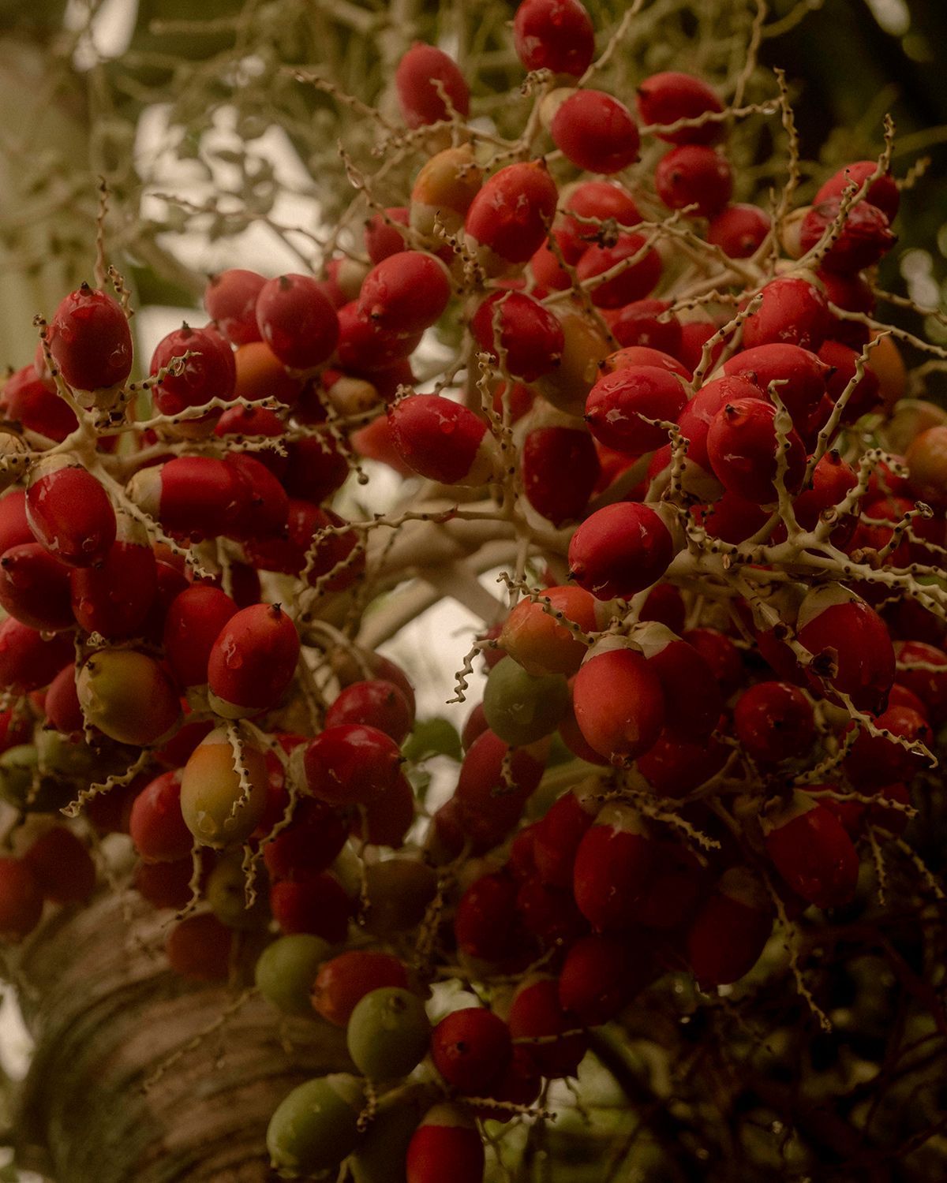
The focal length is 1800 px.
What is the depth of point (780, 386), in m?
0.409
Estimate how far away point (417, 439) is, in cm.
43.3
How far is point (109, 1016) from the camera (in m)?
0.548
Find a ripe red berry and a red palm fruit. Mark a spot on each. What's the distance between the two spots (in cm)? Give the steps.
Ripe red berry: at (812, 852), depth ≈ 44.2 cm
Red palm fruit: at (613, 867), depth ≈ 44.1 cm
Offset in the image plane ≈ 4.9 cm
Depth offset = 44.2 - 44.1 = 0.1 cm
Total distance = √(offset in the image plane² + depth offset²) = √(4.9² + 0.1²) = 4.9 cm
